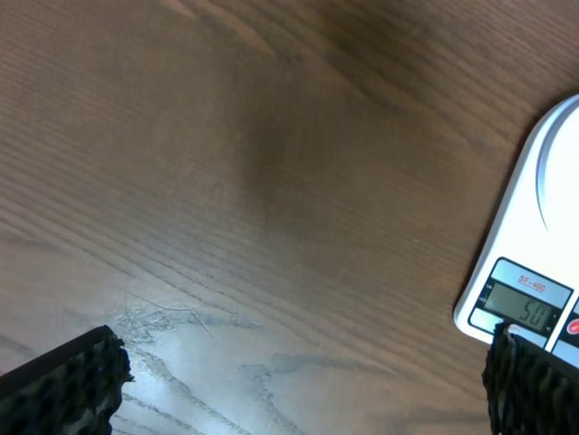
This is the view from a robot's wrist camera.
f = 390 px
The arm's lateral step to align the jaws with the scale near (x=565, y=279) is 18.9 cm right.
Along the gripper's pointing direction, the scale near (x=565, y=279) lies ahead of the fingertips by 16.7 cm.
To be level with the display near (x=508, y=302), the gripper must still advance 15.6 cm.
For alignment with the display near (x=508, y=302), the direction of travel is right.
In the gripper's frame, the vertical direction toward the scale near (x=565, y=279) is down.
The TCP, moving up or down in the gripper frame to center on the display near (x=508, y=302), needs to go 10.7 cm down.
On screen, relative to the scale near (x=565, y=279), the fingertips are lower.
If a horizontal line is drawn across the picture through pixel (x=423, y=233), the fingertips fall below it.
